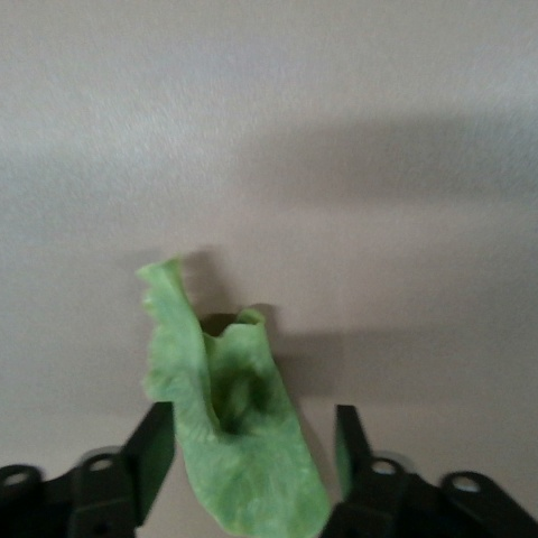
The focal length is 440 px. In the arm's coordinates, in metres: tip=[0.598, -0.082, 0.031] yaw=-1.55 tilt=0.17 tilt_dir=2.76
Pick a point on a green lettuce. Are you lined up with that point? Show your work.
Green lettuce: pixel (251, 471)
Where the gripper would land: (259, 411)
Error right in the image ≈ -0.004 m
Error up in the image ≈ -0.030 m
Image right, in the arm's axes = (cos(yaw), sin(yaw)) = (cos(-1.55), sin(-1.55)) = (0.021, -1.000)
Image up, in the arm's axes = (-sin(yaw), cos(yaw)) = (1.000, 0.021)
Move = error right * image right + error up * image up = -0.004 * (0.021, -1.000) + (-0.030) * (1.000, 0.021) = (-0.030, 0.003) m
Target = tip + move = (0.598, -0.082) + (-0.030, 0.003) = (0.568, -0.079) m
Distance to move = sqrt((-0.030)^2 + 0.003^2) = 0.030 m
Lined up (within 0.02 m)? 0.030 >= 0.02, so no
